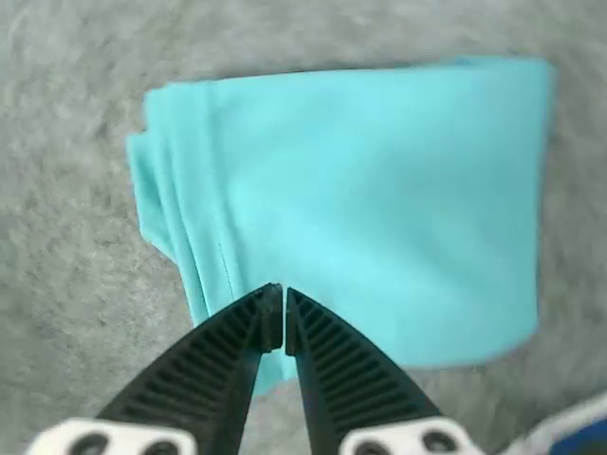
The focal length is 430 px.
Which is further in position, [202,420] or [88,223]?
[88,223]

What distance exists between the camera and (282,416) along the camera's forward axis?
0.248 m

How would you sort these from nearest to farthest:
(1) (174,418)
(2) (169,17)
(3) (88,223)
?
1. (1) (174,418)
2. (2) (169,17)
3. (3) (88,223)

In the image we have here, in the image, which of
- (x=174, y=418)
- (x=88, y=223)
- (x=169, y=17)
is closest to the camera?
(x=174, y=418)

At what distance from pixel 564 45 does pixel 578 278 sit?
0.115 meters

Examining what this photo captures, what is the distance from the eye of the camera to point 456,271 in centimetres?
22.1

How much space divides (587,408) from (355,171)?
0.190 meters

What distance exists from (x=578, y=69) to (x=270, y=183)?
0.482ft

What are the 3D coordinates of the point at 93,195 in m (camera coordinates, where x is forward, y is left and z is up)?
(0.206, 0.105, 0.015)

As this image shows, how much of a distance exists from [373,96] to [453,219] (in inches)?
2.84

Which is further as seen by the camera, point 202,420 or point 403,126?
point 403,126

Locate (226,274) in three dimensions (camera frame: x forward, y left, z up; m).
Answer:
(0.217, 0.044, -0.024)

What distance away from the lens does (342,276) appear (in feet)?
0.721

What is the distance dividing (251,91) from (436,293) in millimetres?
137

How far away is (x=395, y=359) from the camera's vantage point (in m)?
0.237

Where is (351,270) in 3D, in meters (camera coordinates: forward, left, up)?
(0.219, -0.020, -0.022)

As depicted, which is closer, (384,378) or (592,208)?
(384,378)

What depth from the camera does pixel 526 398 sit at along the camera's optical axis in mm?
246

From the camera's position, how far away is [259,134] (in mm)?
197

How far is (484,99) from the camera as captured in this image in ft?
0.634

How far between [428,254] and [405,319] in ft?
0.127

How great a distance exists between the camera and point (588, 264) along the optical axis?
0.723 ft

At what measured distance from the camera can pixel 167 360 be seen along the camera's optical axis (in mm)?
95
